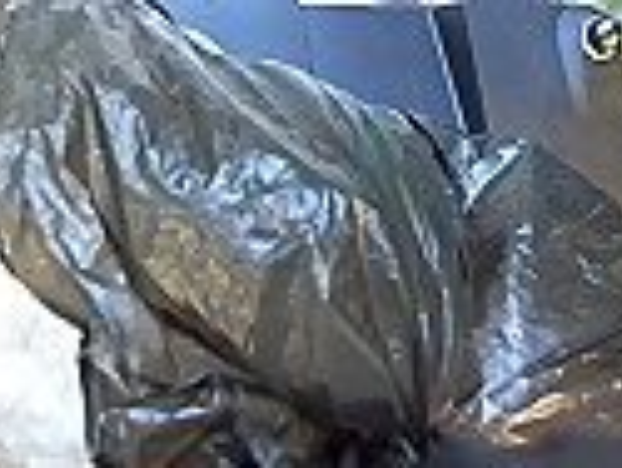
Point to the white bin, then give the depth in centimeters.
This photo doesn't show any white bin.
how far away is the point at (x=445, y=72) from the camera in this shot
53 centimeters
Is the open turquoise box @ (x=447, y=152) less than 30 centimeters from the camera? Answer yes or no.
This photo doesn't show any open turquoise box.
How far is the point at (x=500, y=296) from where the picture was taken?
13 centimeters
Find a black trash bag and give the pixel.
(x=251, y=236)
